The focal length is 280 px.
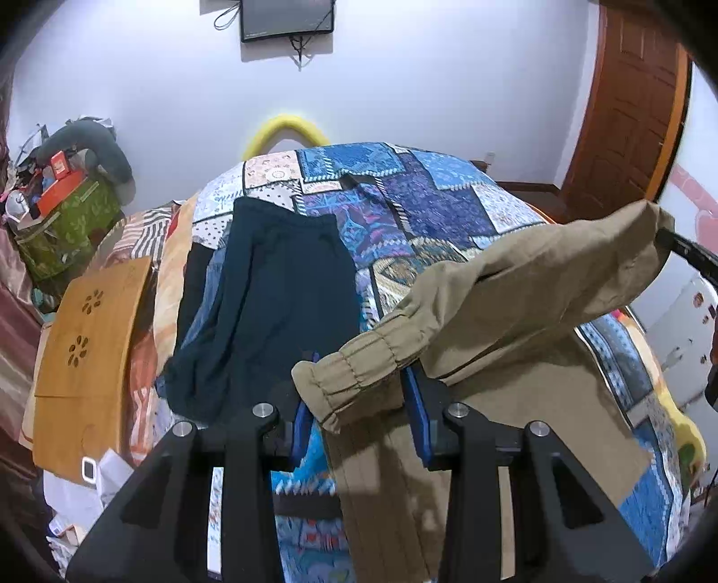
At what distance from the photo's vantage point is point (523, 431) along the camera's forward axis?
7.1 cm

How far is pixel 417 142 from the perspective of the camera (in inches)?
54.31

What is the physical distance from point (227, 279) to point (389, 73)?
1.297 m

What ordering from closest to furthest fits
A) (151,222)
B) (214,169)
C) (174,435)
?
(174,435) < (151,222) < (214,169)

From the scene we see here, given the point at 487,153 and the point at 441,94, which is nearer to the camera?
the point at 441,94

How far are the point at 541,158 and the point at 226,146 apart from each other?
2.163 m

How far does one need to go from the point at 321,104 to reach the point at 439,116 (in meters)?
0.657

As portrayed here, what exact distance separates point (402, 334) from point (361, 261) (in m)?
0.327

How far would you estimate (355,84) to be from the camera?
1.060m

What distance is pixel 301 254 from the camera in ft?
1.313

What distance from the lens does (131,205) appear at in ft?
3.598

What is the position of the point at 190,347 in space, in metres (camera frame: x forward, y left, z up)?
(0.278, 0.201, -0.070)

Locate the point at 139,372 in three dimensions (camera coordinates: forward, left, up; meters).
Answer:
(0.359, 0.395, -0.149)

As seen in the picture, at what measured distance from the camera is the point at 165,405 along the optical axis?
0.966 ft

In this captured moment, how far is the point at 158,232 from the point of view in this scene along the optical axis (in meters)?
0.619

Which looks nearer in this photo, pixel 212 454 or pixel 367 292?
pixel 212 454

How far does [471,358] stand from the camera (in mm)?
149

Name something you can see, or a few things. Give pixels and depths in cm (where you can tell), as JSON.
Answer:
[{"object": "elastic cuff", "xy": [355, 372], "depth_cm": 9.7}, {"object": "quilt", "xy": [431, 197], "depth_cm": 56.7}, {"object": "khaki pants", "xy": [516, 305]}, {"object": "dark shorts", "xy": [278, 296], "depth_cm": 35.8}]
